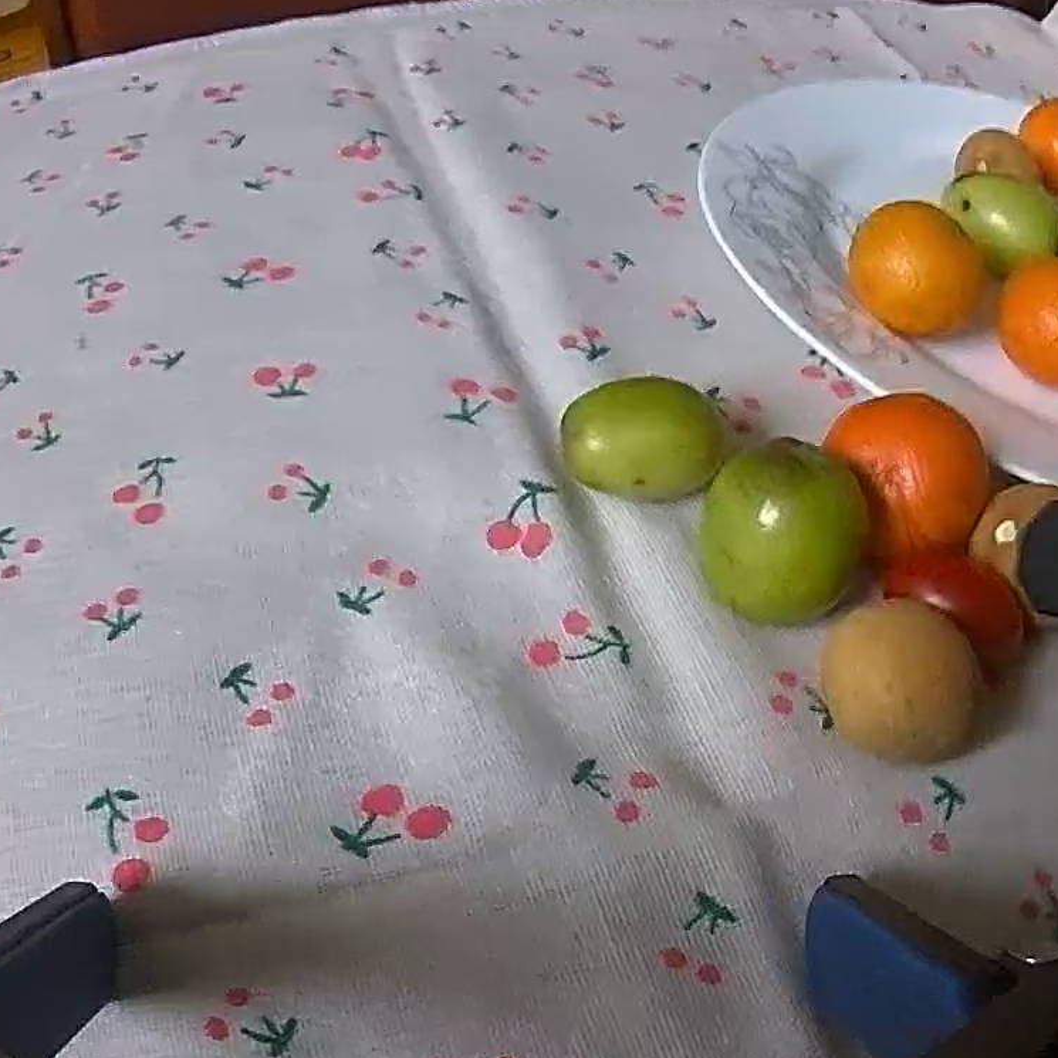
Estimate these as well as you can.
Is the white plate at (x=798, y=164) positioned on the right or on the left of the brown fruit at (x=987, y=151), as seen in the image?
left
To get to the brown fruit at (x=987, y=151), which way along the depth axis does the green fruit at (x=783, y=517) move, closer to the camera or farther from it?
farther
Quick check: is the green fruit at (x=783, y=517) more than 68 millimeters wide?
nope
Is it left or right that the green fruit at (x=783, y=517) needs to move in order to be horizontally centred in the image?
left
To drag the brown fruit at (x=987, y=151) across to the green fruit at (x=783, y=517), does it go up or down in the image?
down
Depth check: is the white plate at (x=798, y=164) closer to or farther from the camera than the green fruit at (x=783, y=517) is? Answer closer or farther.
farther
